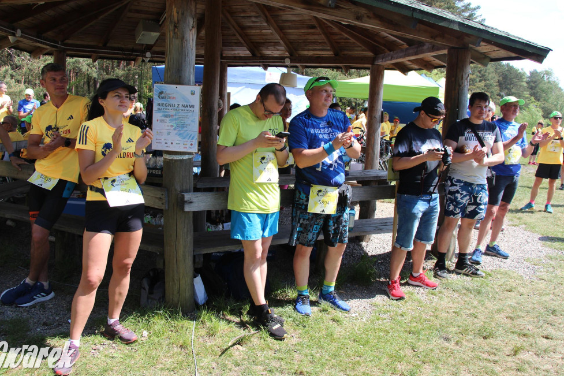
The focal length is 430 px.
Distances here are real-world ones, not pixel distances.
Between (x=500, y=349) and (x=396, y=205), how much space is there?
1534 millimetres

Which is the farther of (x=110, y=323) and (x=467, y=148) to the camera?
(x=467, y=148)

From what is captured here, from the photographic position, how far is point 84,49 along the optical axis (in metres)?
7.57

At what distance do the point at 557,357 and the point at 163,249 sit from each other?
3.32 m

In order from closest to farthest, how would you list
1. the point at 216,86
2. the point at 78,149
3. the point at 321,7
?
the point at 78,149 → the point at 321,7 → the point at 216,86

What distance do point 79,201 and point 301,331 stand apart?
134 inches

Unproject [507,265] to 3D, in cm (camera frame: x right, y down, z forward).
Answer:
(286, 98, 556)

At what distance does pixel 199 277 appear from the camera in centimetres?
386

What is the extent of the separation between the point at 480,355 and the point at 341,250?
1339 millimetres

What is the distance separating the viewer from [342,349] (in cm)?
335

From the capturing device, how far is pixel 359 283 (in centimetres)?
470

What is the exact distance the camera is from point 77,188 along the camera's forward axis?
4086mm

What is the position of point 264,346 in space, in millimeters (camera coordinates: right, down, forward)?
(-132, 1201, 3310)

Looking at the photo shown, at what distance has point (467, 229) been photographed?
4.90 metres

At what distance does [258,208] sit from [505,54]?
3.77 m

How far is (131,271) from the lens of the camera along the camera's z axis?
15.4 feet

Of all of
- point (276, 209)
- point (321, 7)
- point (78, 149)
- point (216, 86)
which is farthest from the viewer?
point (216, 86)

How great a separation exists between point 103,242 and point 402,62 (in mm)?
5743

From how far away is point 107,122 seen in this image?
9.58 ft

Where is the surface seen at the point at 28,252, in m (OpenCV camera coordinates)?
(-2.98, 0.76, 5.08)

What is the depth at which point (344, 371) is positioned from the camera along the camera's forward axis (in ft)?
10.1

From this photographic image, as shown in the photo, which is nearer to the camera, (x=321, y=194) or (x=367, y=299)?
(x=321, y=194)
